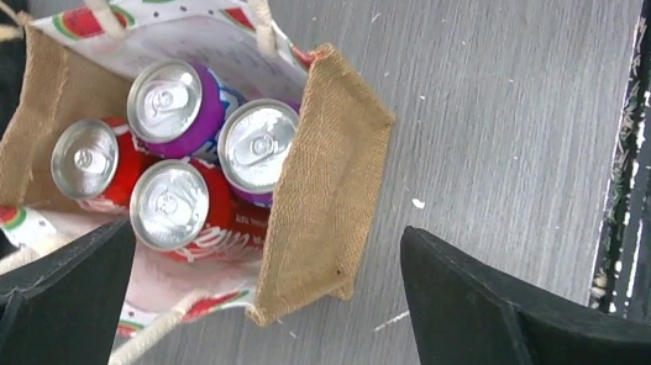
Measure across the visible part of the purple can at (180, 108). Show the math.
Physical span ≈ 6.2 cm
Edge pixels: (159, 154), (202, 65)
Span in pixels = √((202 − 159)² + (154 − 65)²) = 99 px
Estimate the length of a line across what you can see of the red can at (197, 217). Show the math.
Physical span ≈ 5.9 cm
Edge pixels: (189, 260), (209, 162)
Span in pixels = √((209 − 189)² + (260 − 162)²) = 100 px
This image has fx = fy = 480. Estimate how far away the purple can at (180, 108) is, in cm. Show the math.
Depth = focal length × physical span / span in pixels = 480 × 6.2 / 99 = 30.1 cm
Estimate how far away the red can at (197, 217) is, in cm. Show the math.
Depth = focal length × physical span / span in pixels = 480 × 5.9 / 100 = 28.3 cm
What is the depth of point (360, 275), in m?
0.36
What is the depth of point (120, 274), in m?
0.14
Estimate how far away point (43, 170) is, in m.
0.32
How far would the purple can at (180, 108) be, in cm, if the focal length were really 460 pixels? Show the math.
Depth = focal length × physical span / span in pixels = 460 × 6.2 / 99 = 28.8 cm
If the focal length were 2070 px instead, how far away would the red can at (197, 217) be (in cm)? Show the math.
Depth = focal length × physical span / span in pixels = 2070 × 5.9 / 100 = 122.1 cm
